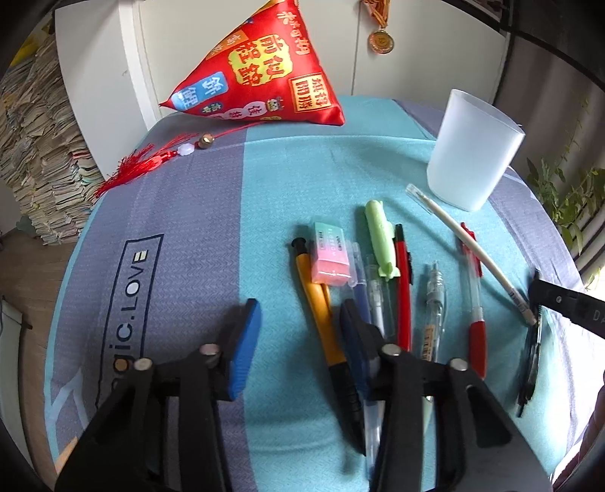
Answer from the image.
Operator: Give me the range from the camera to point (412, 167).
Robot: 8.3 inches
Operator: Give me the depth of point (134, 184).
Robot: 7.6 inches
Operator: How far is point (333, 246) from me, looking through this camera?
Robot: 5.5 inches
